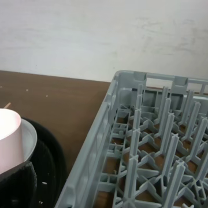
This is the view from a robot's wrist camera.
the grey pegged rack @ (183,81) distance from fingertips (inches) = 15
